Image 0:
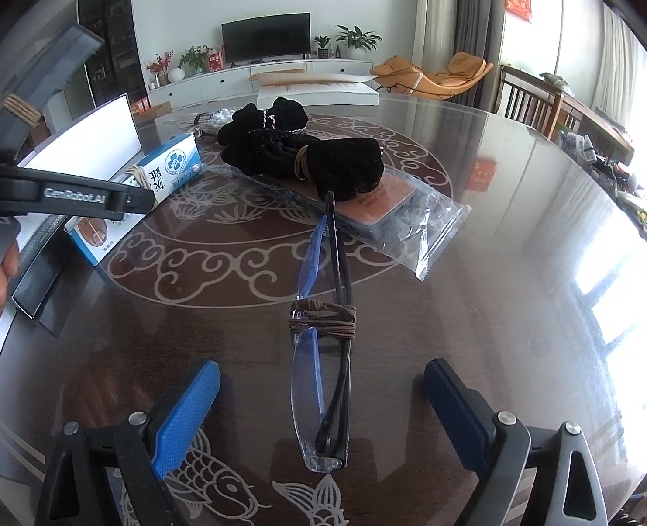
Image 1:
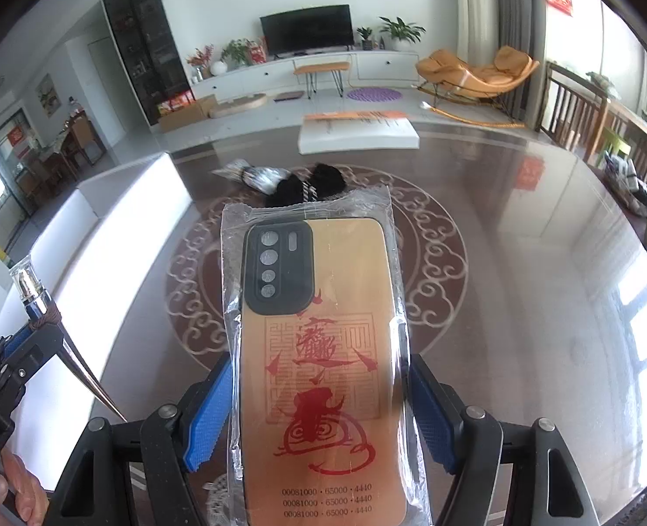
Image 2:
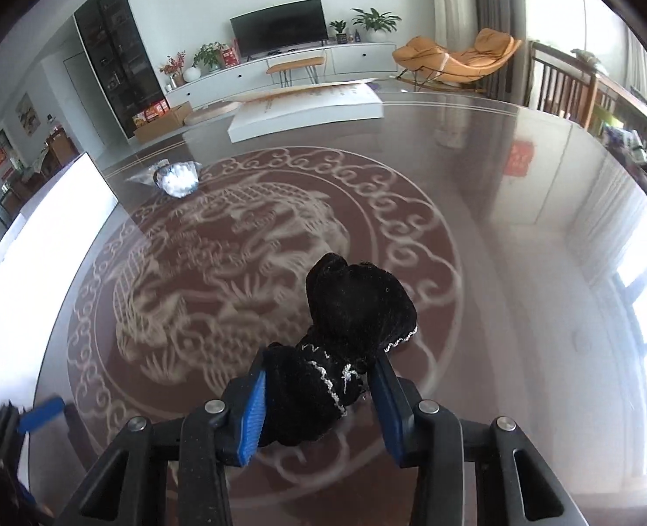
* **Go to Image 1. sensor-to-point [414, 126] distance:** 48.5 cm
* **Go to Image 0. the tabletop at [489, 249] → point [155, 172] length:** 27.4 cm
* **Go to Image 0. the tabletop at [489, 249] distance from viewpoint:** 17.0 cm
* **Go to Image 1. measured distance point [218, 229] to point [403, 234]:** 23.9 cm
